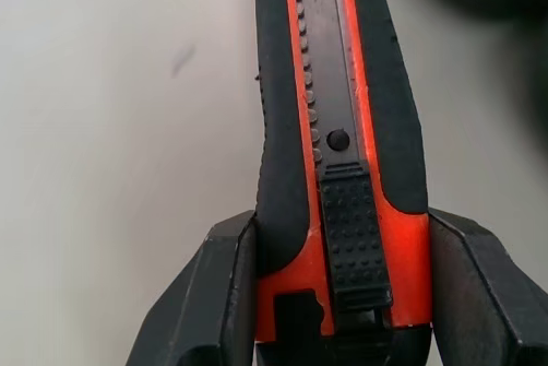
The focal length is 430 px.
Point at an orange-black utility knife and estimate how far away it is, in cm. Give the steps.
Position in the image: (345, 294)
Edge pixels: (258, 190), (426, 188)
Apparent size = sqrt((426 - 258)^2 + (190 - 188)^2) = 168 px
Actual size: about 3.6 cm
Depth = focal length * actual size / apparent size = 430 * 3.6 / 168 = 9.2 cm
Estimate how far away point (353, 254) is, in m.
0.09
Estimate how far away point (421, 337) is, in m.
0.09
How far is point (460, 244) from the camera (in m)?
0.08
